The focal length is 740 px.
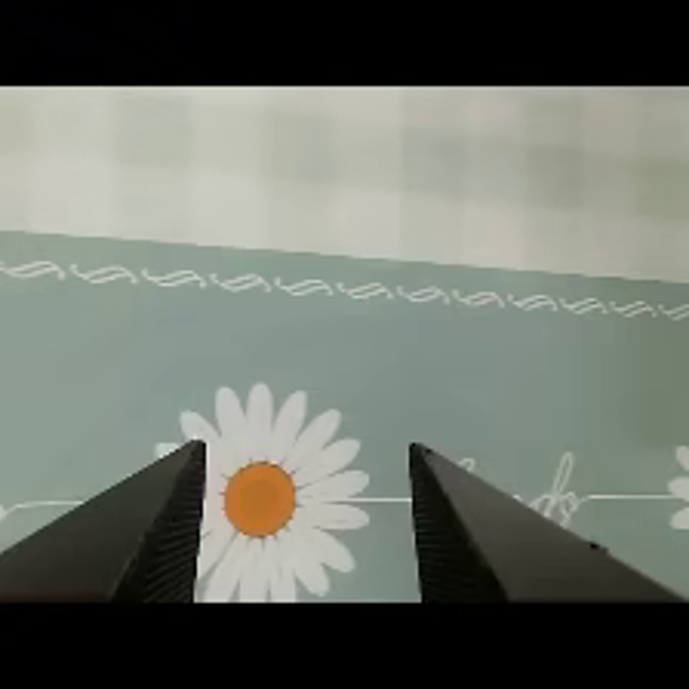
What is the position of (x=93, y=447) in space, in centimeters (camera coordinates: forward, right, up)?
(36.3, -11.1, -4.5)

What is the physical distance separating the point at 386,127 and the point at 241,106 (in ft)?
0.273

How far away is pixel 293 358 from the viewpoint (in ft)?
1.296

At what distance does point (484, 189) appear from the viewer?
436 millimetres

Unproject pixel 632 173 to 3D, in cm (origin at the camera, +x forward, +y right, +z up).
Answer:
(46.6, 19.7, 11.6)

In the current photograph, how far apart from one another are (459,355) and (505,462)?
0.222ft

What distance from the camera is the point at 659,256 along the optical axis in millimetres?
468

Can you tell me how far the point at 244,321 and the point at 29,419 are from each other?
11.7 cm

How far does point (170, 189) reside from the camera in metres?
0.384

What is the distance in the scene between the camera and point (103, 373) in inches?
14.45

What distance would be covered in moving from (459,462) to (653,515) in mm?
134

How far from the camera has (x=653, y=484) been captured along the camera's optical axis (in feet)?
1.483

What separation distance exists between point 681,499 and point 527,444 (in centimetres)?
11.2

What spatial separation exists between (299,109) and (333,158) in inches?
1.28

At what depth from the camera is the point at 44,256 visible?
36.4 cm

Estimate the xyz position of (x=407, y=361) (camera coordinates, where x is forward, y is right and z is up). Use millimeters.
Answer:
(413, 48, -3)

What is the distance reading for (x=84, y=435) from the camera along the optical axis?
36.2cm

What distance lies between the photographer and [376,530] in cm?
39.9
